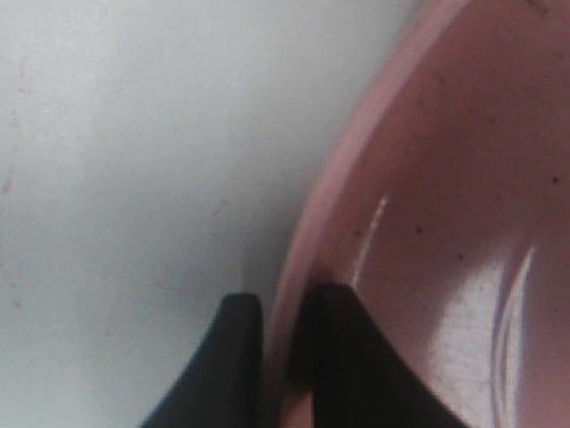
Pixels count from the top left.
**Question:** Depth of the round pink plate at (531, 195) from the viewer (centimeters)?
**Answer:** 12.0 centimeters.

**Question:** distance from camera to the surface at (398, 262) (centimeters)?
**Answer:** 12.3 centimeters.

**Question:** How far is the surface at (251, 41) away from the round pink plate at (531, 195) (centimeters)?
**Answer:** 5.2 centimeters.

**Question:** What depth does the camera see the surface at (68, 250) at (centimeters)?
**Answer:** 12.1 centimeters.

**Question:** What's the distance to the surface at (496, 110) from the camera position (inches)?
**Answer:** 4.5 inches.

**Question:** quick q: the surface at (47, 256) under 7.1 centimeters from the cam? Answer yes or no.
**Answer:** No.

